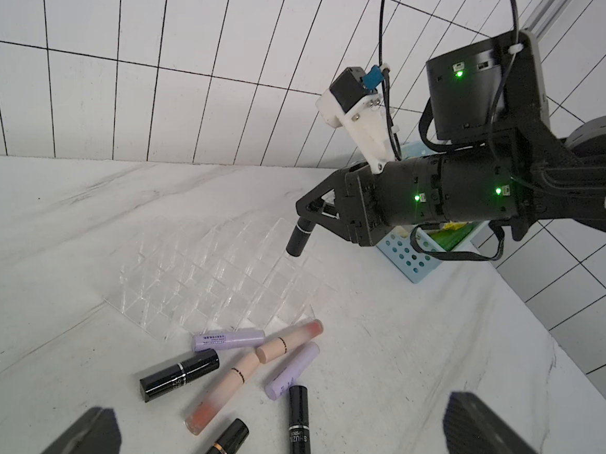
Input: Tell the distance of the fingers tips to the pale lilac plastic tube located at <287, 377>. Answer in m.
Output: 0.301 m.
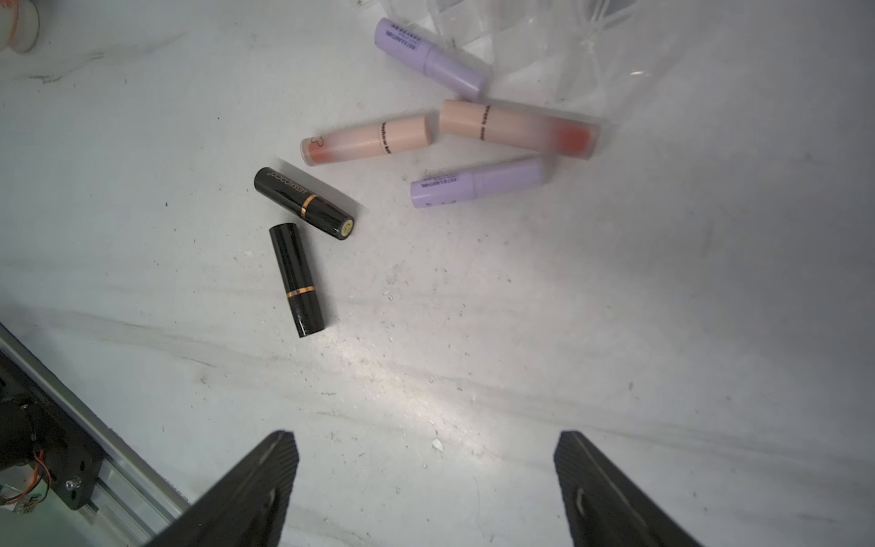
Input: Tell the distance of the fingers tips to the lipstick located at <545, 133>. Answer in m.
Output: 0.166 m.
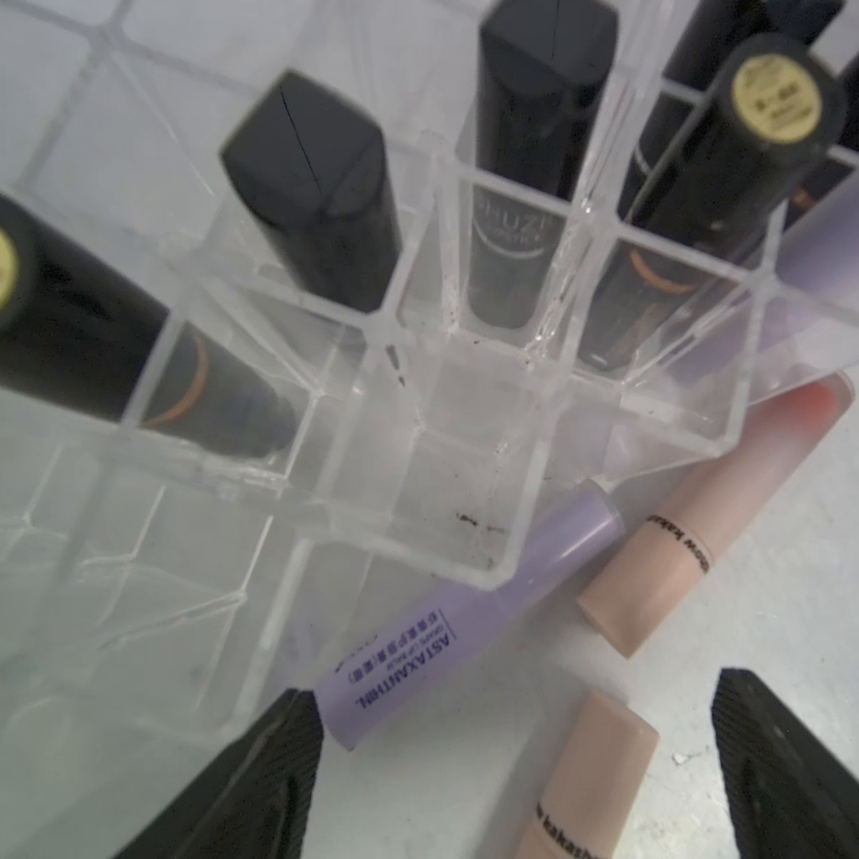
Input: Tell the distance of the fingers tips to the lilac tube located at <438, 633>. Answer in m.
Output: 0.021 m.
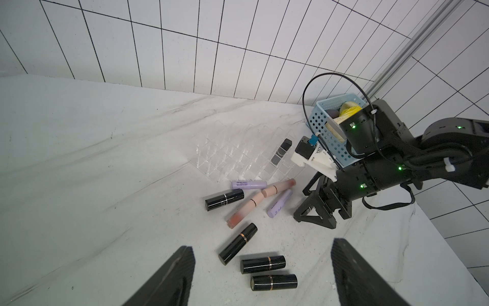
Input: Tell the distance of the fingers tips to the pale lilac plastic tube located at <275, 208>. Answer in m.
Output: 0.277 m.
